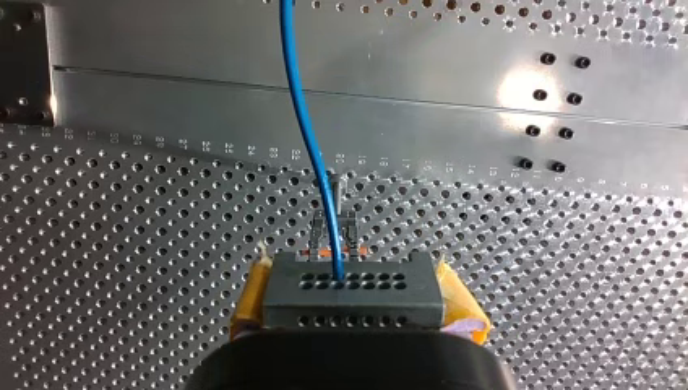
1. what depth is the spot at (531, 176) at
No need to be exact.
45 cm
2. Between the spot at (576, 41) and the spot at (106, 306), which is at greater depth?
The spot at (106, 306)
3. What is the distance between the camera and the spot at (338, 65)? No need to be exact.
42 cm
